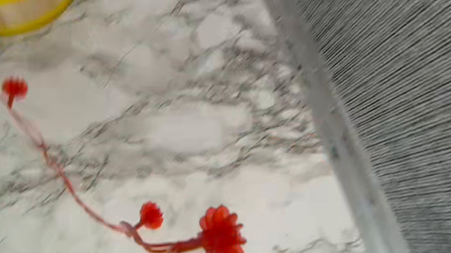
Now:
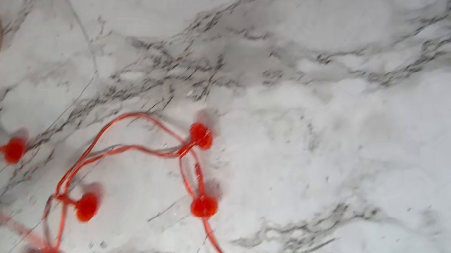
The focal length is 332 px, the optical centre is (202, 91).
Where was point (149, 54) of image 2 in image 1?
[48, 153]
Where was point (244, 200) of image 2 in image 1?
out of view
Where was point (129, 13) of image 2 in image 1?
[32, 121]
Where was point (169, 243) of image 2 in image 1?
out of view
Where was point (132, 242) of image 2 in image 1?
out of view
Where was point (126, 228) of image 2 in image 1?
out of view
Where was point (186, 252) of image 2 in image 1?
out of view
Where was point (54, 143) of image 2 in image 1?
out of view
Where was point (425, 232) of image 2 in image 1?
out of view
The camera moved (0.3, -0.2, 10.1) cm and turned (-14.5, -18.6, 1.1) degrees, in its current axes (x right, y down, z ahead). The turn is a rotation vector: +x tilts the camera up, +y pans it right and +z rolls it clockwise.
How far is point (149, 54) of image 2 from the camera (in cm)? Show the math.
Same point in image 1: (48, 153)
Lens distortion: small, but non-square pixels can throw off triangulation
Depth by eye ≈ 25.8 cm
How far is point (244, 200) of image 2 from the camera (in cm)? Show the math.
Same point in image 1: out of view, so can't triangulate
Depth by eye ≈ 23.4 cm
